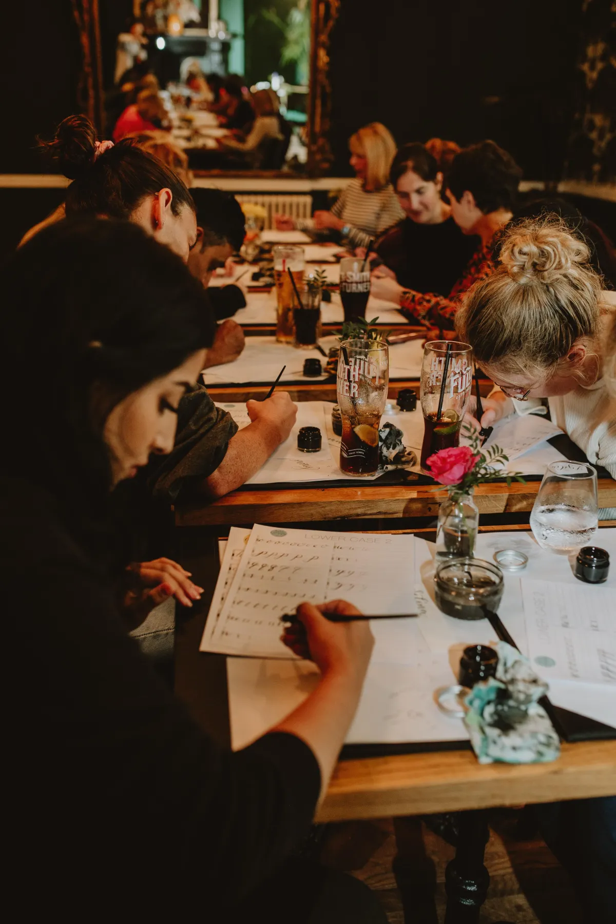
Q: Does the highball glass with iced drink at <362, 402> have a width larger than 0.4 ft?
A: No.
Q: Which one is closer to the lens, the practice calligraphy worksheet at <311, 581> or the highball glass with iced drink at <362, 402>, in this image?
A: The practice calligraphy worksheet.
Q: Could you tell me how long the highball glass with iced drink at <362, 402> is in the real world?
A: Approx. 0.6 ft.
